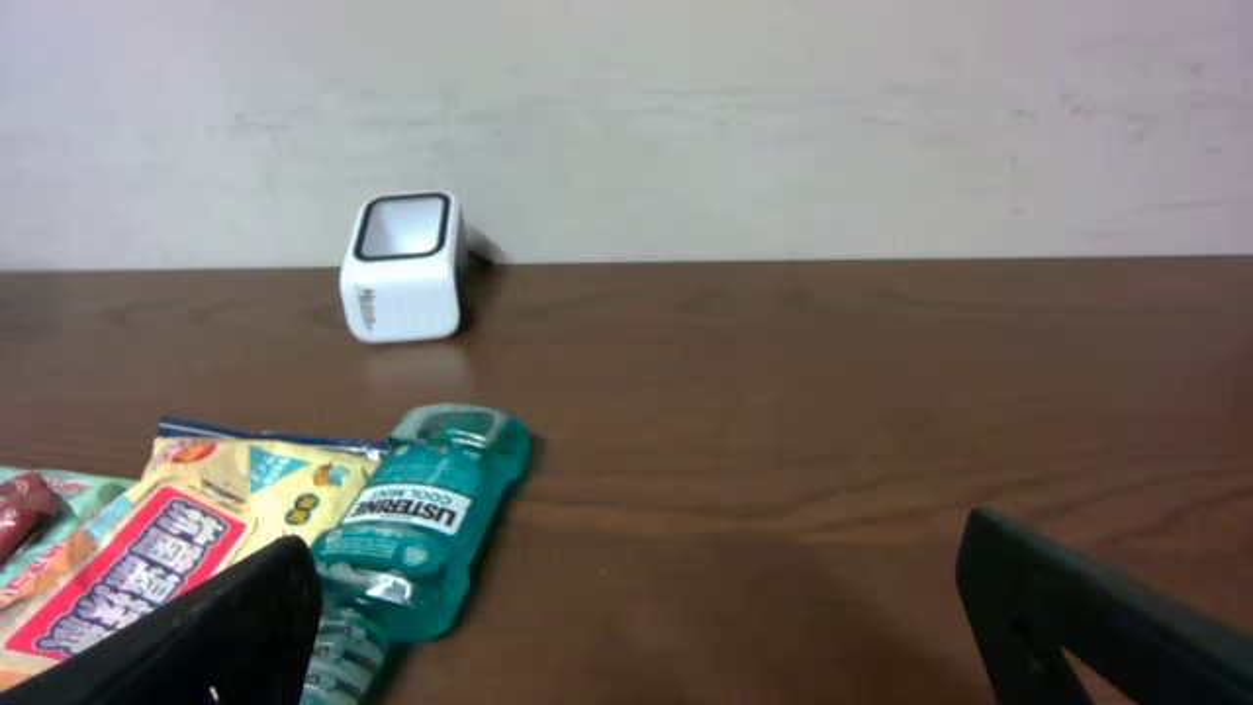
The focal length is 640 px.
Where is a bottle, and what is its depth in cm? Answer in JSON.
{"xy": [398, 555], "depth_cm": 26.3}
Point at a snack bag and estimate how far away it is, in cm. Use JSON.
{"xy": [224, 496], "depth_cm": 30.0}
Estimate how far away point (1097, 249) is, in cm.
56.2
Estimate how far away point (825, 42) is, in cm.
49.8
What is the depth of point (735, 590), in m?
0.290
